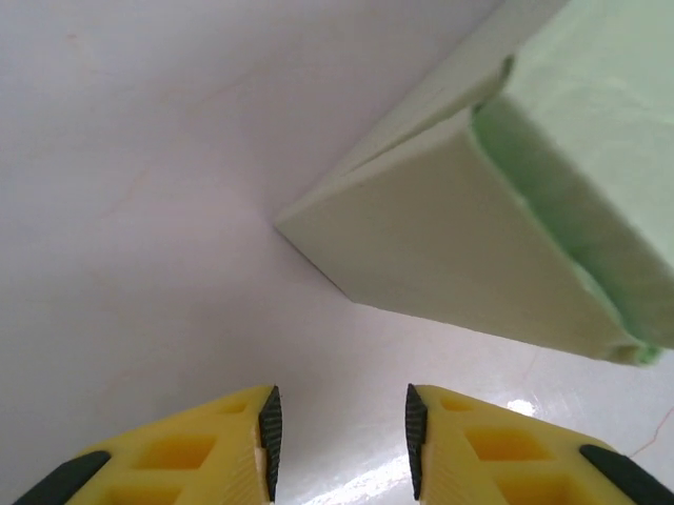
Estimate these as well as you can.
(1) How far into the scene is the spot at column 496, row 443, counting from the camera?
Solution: roughly 7 cm
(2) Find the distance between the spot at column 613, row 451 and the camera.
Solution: roughly 6 cm
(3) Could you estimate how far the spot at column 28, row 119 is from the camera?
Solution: roughly 13 cm
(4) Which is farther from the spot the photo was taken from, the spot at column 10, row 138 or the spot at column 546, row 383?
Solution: the spot at column 546, row 383
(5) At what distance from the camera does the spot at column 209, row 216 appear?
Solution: roughly 14 cm
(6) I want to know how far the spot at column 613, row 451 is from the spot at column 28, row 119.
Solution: roughly 17 cm
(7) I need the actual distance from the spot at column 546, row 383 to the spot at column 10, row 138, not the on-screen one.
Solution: roughly 20 cm
